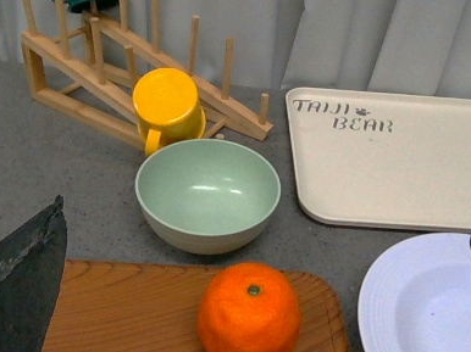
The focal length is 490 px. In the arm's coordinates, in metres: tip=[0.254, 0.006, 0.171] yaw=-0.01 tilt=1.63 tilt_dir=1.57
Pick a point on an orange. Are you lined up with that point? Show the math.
Orange: at (248, 318)
Going straight down, the gripper lands: below the image
Gap right in the image ≈ 0.014 m
Gap up in the image ≈ 0.149 m
Image right, in the arm's axes = (cos(yaw), sin(yaw)) = (cos(-0.01), sin(-0.01)) = (1.000, -0.010)
Image up, in the arm's axes = (-sin(yaw), cos(yaw)) = (0.010, 1.000)
Move = gap right * image right + gap up * image up = 0.014 * (1.000, -0.010) + 0.149 * (0.010, 1.000) = (0.015, 0.149) m
Target = tip + move = (0.254, 0.006) + (0.015, 0.149) = (0.269, 0.155) m
Length of the move = sqrt(0.015^2 + 0.149^2) = 0.150 m
Lined up (within 0.02 m)? 0.150 >= 0.02, so no
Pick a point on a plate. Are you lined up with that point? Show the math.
Plate: at (428, 334)
Going straight down, the gripper lands: below the image
Gap right in the image ≈ 0.168 m
Gap up in the image ≈ 0.198 m
Image right, in the arm's axes = (cos(yaw), sin(yaw)) = (cos(-0.01), sin(-0.01)) = (1.000, -0.010)
Image up, in the arm's axes = (-sin(yaw), cos(yaw)) = (0.010, 1.000)
Move = gap right * image right + gap up * image up = 0.168 * (1.000, -0.010) + 0.198 * (0.010, 1.000) = (0.170, 0.196) m
Target = tip + move = (0.254, 0.006) + (0.170, 0.196) = (0.424, 0.202) m
Length of the move = sqrt(0.170^2 + 0.196^2) = 0.259 m
Lined up (within 0.02 m)? 0.259 >= 0.02, so no
